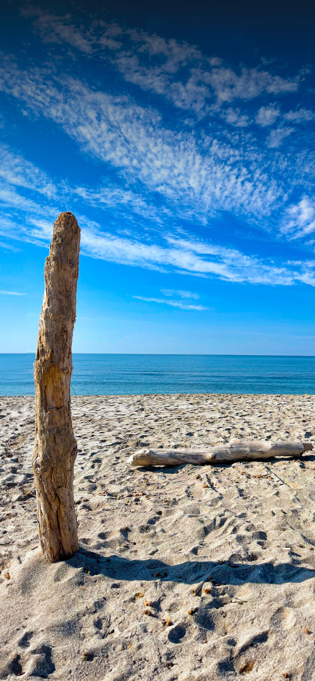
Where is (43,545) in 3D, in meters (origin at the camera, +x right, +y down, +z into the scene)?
(-1.34, 2.42, 4.04)

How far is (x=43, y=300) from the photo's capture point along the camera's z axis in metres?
3.97

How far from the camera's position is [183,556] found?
13.8 ft

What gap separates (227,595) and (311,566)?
107cm

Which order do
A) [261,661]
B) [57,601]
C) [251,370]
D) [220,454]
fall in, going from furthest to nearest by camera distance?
[251,370], [220,454], [57,601], [261,661]

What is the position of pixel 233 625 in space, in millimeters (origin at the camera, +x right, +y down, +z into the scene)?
(695, 2626, 3150)

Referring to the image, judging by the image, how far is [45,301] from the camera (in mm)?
3928

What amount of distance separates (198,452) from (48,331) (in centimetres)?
495

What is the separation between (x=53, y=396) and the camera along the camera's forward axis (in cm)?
388

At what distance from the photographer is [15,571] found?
397 centimetres

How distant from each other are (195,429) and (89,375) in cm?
4154

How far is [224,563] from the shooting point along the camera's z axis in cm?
401

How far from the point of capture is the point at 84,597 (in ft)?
11.7

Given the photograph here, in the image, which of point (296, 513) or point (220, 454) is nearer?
point (296, 513)

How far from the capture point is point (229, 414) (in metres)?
13.3

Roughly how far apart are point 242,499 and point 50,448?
3390 mm

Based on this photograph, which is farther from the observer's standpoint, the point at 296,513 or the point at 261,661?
the point at 296,513

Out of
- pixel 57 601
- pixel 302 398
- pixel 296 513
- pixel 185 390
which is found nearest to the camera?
pixel 57 601

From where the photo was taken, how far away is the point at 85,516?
17.5 feet

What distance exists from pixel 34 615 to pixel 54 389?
221 centimetres

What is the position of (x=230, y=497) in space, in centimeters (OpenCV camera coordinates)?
(121, 261, 571)

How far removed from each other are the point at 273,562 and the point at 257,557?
0.20 meters

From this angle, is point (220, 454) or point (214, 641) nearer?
point (214, 641)
